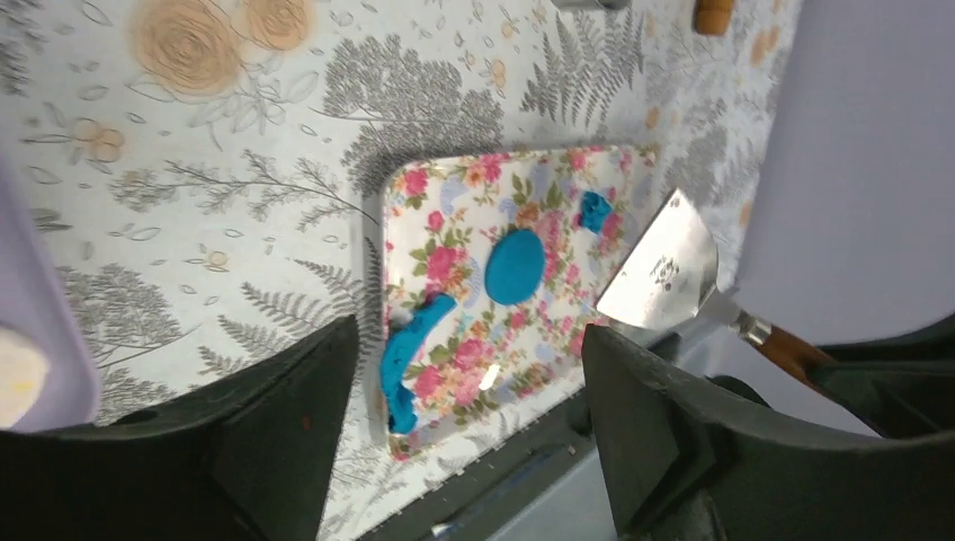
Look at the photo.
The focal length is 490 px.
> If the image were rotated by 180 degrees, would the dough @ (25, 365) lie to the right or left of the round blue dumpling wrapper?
right
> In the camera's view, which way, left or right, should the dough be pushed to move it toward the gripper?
right
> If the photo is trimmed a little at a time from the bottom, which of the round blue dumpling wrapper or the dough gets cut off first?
the dough
